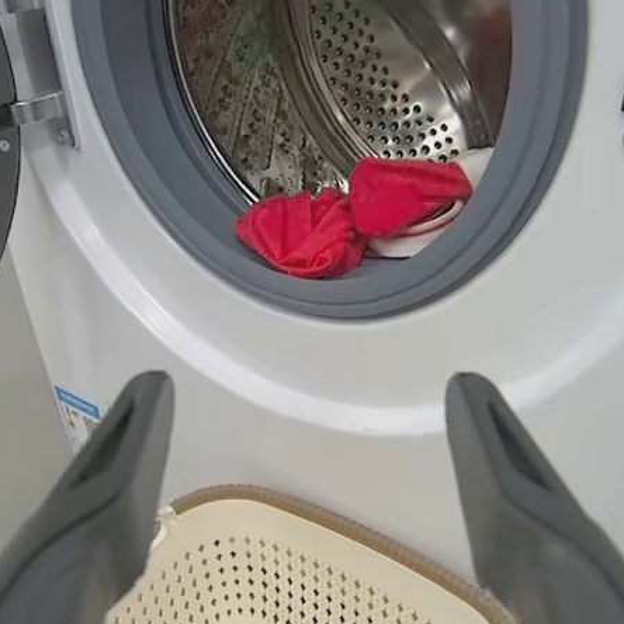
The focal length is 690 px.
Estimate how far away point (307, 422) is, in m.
0.483
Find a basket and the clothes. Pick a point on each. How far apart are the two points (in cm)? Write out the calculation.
Basket: at (338, 530), depth ≈ 49.8 cm
Clothes: at (359, 210), depth ≈ 47.9 cm
Gap across the image ≈ 23.1 cm
Depth gap = 49.8 − 47.9 = 1.9 cm
Straight-line distance = √(gap across the image² + depth gap²) = √(23.1² + 1.9²) = 23.2 cm
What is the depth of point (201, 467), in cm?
59.0
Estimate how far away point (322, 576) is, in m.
0.519
